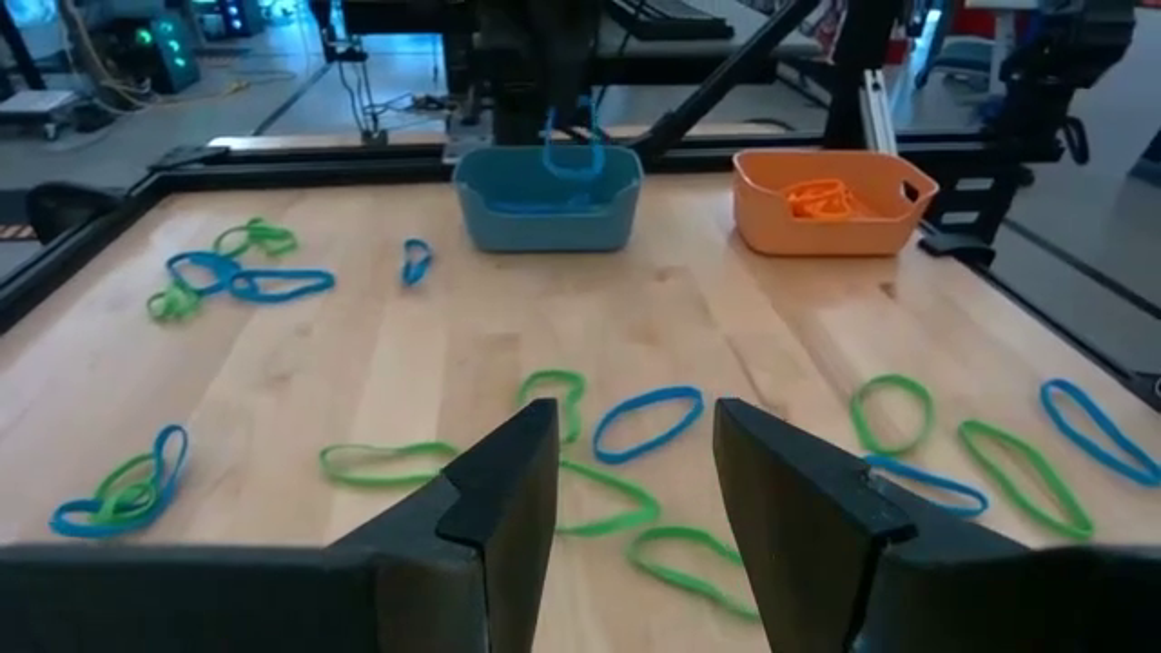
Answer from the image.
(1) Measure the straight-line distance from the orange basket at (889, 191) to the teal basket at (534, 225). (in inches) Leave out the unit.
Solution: 12.6
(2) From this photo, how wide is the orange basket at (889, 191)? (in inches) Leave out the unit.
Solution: 5.9
